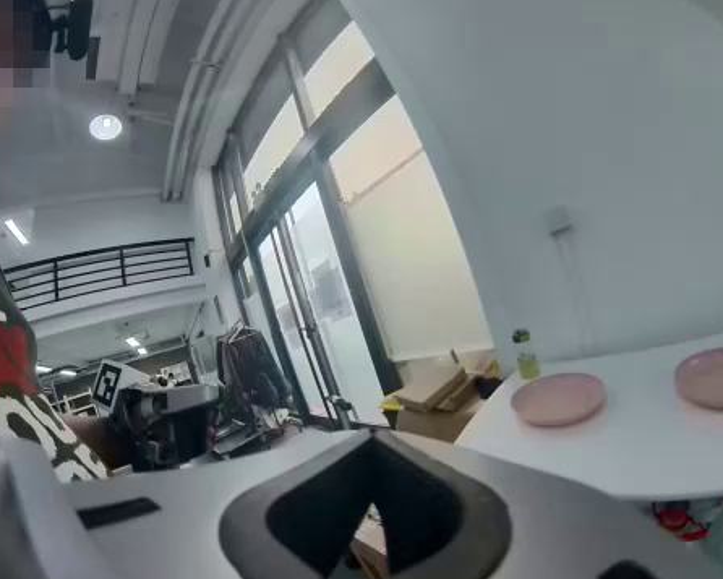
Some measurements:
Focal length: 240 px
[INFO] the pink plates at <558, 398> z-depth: 0.5 metres.
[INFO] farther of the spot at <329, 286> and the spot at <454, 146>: The spot at <329, 286>.
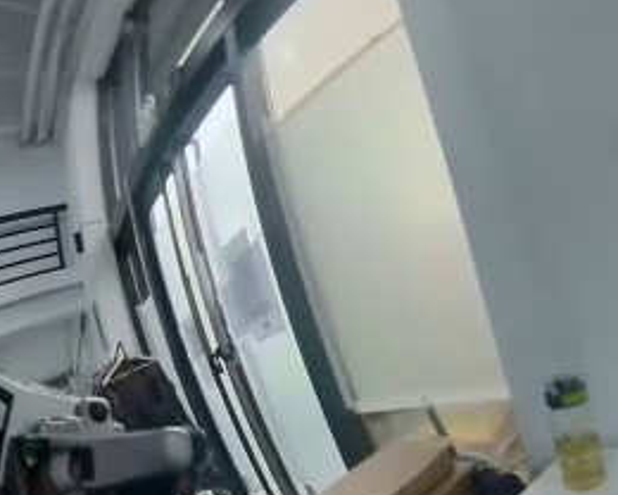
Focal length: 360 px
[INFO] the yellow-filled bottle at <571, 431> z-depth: 0.3 metres.
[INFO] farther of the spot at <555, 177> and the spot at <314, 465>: The spot at <314, 465>.
